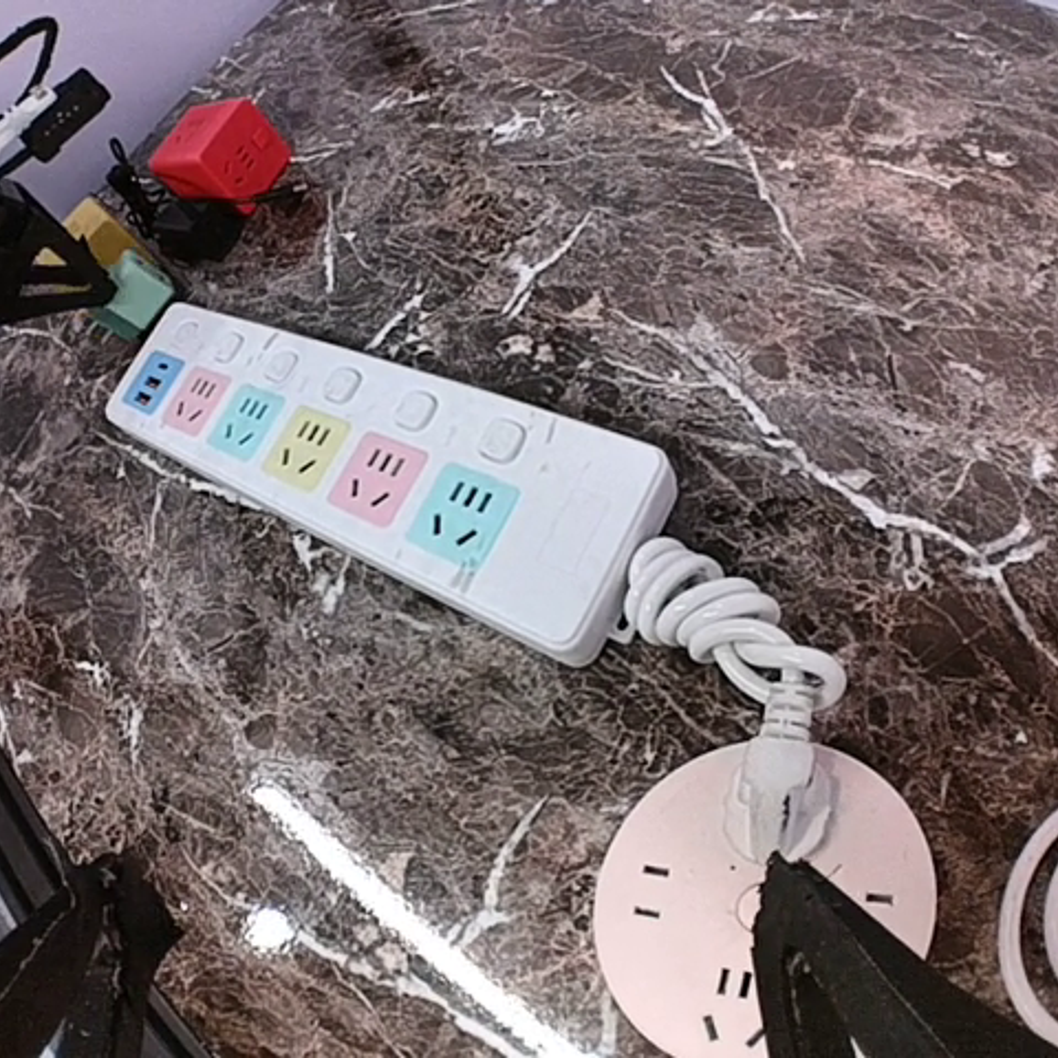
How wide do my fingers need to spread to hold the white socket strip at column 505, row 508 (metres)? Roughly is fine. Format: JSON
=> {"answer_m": 0.08}
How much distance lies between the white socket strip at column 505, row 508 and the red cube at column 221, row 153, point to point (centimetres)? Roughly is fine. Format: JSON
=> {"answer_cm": 32}
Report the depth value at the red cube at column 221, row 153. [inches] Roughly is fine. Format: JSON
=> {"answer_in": 16}
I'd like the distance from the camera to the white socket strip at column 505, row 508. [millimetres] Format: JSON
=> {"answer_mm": 264}
